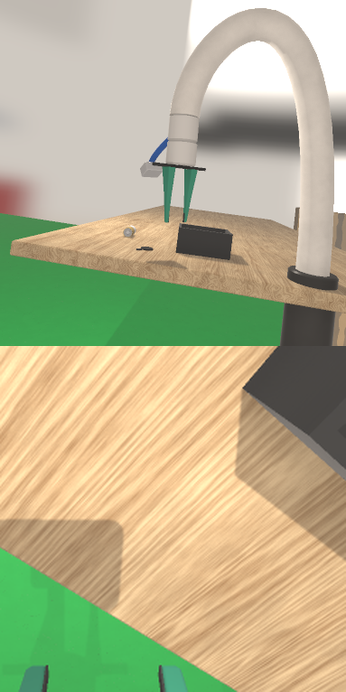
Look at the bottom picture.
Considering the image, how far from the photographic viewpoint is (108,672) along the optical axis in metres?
1.343

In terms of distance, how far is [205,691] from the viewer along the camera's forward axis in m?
1.478

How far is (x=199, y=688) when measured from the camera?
146.5 centimetres

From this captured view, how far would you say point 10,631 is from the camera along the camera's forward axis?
1.177 m

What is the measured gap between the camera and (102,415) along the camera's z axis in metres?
0.172

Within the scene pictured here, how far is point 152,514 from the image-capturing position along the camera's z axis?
0.654 feet

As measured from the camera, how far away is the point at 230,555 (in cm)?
22.1

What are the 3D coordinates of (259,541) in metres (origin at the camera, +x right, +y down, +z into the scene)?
(0.044, 0.012, 0.220)

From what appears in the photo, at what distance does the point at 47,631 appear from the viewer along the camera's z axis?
1203 millimetres

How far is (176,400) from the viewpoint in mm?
175
